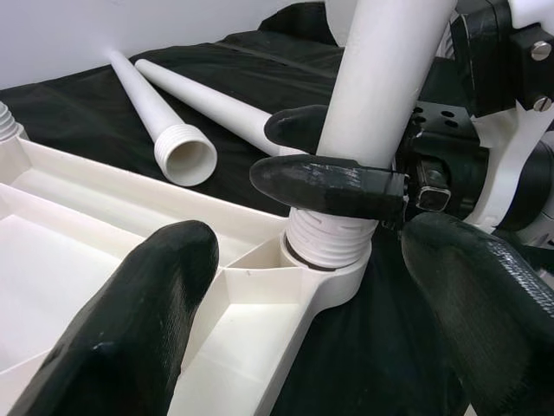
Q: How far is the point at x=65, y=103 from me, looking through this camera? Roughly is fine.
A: The point at x=65, y=103 lies at roughly 48 cm from the camera.
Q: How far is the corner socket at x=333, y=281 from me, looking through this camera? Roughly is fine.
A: The corner socket at x=333, y=281 lies at roughly 20 cm from the camera.
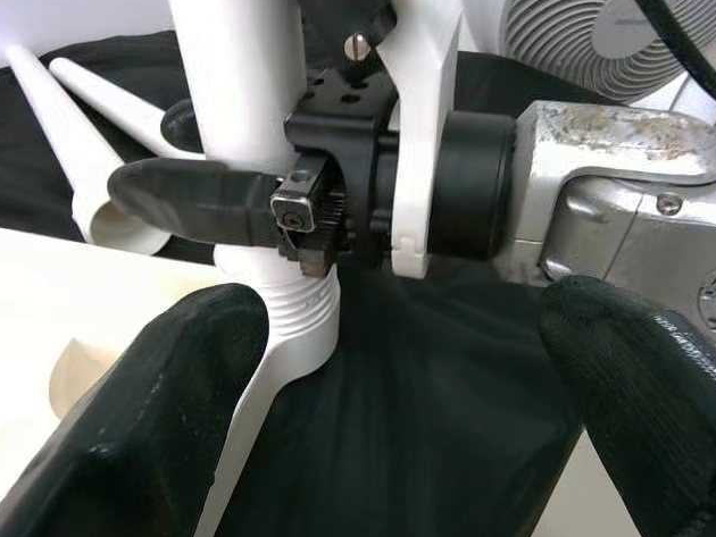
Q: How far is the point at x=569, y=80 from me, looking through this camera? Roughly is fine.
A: The point at x=569, y=80 lies at roughly 44 cm from the camera.
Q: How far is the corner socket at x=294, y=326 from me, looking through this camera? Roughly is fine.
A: The corner socket at x=294, y=326 lies at roughly 22 cm from the camera.
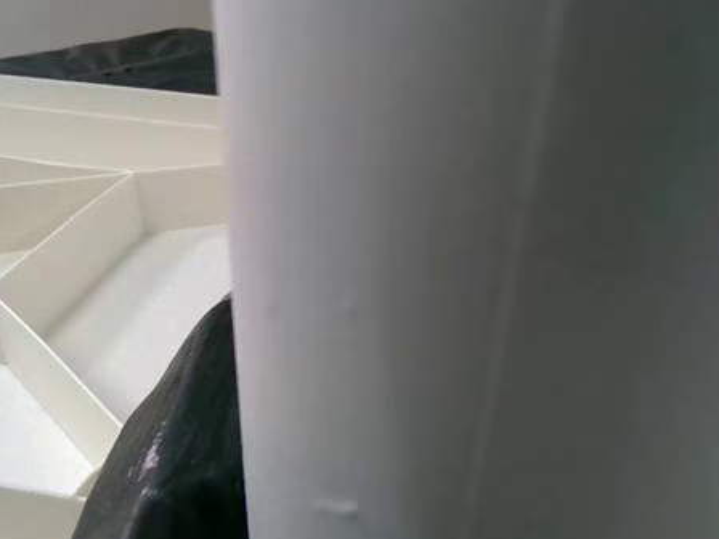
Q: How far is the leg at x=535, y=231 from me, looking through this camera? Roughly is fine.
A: The leg at x=535, y=231 lies at roughly 4 cm from the camera.
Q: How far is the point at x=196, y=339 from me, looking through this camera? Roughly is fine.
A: The point at x=196, y=339 lies at roughly 7 cm from the camera.
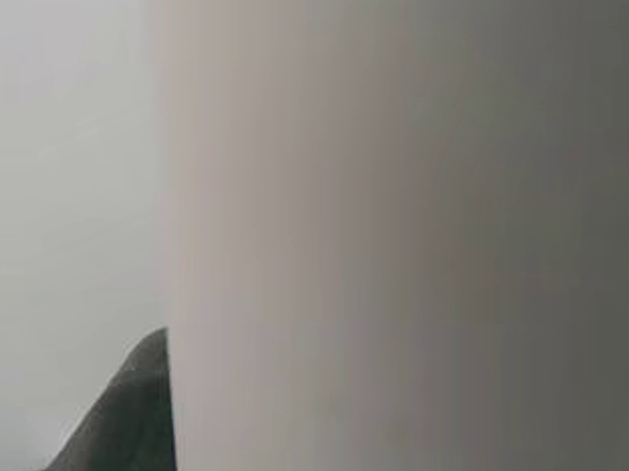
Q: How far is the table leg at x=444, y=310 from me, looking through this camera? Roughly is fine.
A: The table leg at x=444, y=310 lies at roughly 6 cm from the camera.
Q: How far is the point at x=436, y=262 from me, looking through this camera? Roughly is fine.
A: The point at x=436, y=262 lies at roughly 6 cm from the camera.
